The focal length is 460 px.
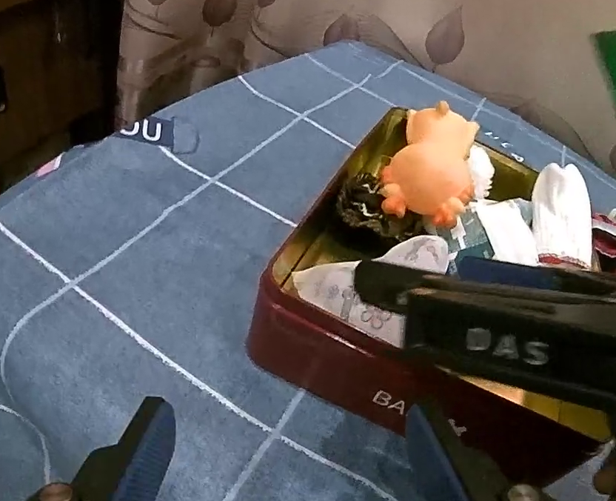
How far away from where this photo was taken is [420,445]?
0.099 m

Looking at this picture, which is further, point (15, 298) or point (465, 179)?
point (465, 179)

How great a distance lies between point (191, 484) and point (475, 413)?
0.117 meters

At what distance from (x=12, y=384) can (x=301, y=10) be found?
1.969 feet

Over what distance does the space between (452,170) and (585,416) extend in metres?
0.157

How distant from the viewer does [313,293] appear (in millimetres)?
236

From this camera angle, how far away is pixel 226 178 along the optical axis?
1.000ft

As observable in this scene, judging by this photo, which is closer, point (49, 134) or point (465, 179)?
point (465, 179)

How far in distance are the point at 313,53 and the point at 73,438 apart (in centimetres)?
46.9

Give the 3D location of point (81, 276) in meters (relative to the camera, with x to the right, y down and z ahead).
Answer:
(-0.117, 0.012, 0.215)

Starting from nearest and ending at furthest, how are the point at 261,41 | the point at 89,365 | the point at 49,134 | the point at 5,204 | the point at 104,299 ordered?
1. the point at 89,365
2. the point at 104,299
3. the point at 5,204
4. the point at 261,41
5. the point at 49,134

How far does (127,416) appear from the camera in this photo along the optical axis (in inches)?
6.66

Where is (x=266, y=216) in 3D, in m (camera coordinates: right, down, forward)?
(-0.026, -0.022, 0.287)

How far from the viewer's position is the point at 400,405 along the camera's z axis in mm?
181

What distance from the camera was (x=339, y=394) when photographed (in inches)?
7.55

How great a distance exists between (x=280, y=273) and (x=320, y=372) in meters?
0.047

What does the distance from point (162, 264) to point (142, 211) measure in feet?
0.150

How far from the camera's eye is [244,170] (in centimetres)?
31.6

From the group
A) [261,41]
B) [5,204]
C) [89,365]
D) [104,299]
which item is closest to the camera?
[89,365]

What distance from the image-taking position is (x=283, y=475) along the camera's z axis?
167 mm

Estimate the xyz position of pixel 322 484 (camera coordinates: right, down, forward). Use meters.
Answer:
(0.007, 0.095, 0.168)

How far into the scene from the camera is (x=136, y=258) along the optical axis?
0.769ft

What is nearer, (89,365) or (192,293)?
(89,365)
